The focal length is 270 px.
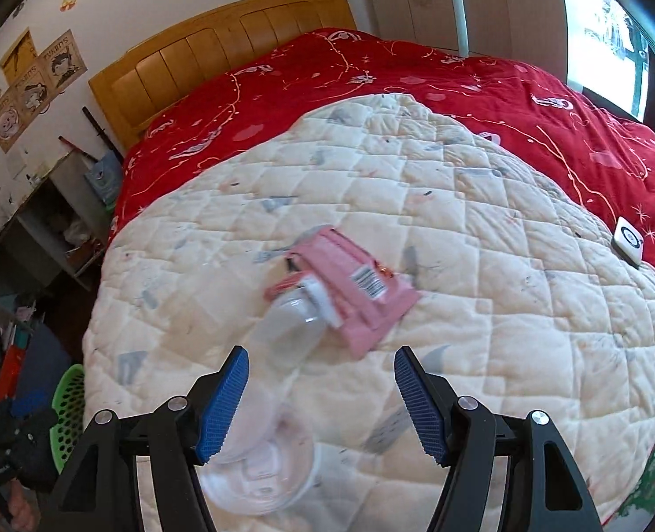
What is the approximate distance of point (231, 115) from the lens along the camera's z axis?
2.571 ft

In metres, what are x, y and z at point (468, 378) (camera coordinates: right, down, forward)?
(0.099, 0.076, 0.158)

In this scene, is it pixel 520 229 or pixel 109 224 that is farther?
pixel 109 224

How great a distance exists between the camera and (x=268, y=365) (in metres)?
0.217

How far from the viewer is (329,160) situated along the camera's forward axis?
1.340ft

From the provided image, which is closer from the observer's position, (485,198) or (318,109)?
(485,198)

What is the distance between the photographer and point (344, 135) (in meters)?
0.458

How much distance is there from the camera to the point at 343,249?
0.828 feet

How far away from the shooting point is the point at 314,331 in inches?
8.37

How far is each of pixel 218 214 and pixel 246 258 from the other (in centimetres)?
12.2

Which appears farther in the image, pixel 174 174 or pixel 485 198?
pixel 174 174

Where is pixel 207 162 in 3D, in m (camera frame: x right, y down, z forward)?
(-0.278, -0.248, 0.560)

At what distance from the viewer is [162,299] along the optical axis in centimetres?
28.2

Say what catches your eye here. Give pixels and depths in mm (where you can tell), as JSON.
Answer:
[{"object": "clear plastic cup", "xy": [262, 475]}, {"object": "white quilt", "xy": [473, 317], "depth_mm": 198}, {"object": "wooden headboard", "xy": [214, 53]}, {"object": "pink wrapper", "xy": [355, 304], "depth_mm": 216}, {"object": "clear plastic bottle", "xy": [288, 326]}, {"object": "red bedspread", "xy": [407, 79], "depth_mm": 726}]

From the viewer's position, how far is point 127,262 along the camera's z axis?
13.89 inches

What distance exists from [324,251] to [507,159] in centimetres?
34.1

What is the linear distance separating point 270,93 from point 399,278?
3.422ft
